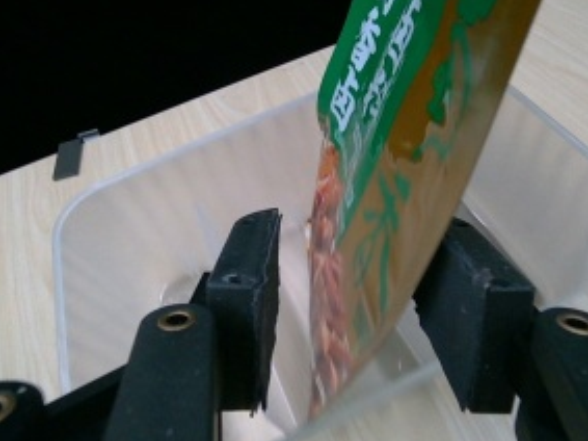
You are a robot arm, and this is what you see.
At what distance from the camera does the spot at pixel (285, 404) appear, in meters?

0.244 meters.

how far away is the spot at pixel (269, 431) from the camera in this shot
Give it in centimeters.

23.7 centimeters.

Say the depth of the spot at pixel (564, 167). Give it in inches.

8.1 inches.

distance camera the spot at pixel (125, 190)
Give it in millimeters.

240 millimeters.

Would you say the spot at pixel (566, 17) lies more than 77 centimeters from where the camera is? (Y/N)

N.

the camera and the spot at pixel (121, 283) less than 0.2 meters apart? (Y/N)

N.

